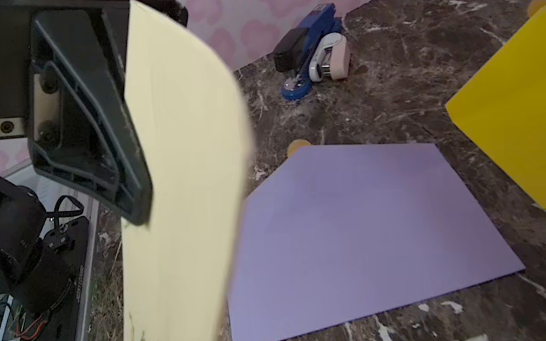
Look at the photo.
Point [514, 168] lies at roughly 419 millimeters from the camera.
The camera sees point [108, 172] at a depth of 139 millimeters.
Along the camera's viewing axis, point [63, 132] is 151 millimeters out.
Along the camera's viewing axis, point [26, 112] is 158 millimeters out.
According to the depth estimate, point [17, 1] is 132 millimeters from the camera.
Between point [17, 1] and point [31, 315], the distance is 428 millimeters.
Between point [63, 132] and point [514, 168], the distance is 378 millimeters.
